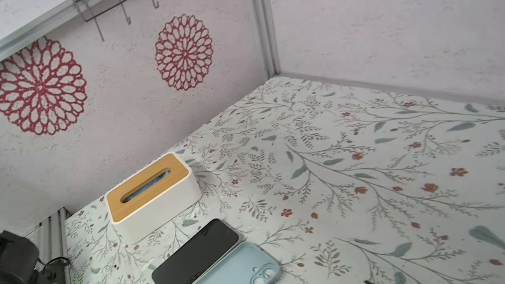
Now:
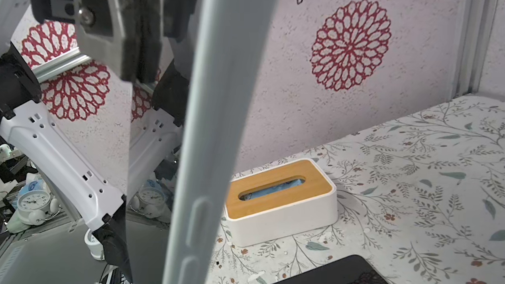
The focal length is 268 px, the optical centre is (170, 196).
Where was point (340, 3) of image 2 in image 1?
[166, 19]
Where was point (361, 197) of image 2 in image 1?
[216, 172]
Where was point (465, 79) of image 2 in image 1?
[270, 65]
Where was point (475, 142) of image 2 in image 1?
[280, 110]
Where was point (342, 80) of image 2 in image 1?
[188, 80]
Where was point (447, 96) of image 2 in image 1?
[263, 79]
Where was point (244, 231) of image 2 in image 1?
[132, 230]
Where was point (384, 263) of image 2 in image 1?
[234, 218]
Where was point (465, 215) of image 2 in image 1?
[277, 166]
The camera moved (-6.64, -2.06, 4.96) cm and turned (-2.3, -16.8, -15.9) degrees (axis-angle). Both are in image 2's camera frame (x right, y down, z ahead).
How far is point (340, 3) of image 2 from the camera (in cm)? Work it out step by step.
Same point in image 1: (166, 19)
Lens distortion: small, but non-square pixels can throw off triangulation
Depth ≈ 56.7 cm
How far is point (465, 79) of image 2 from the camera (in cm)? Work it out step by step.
Same point in image 1: (270, 65)
Lens distortion: small, but non-square pixels can throw off triangulation
Depth ≈ 61.5 cm
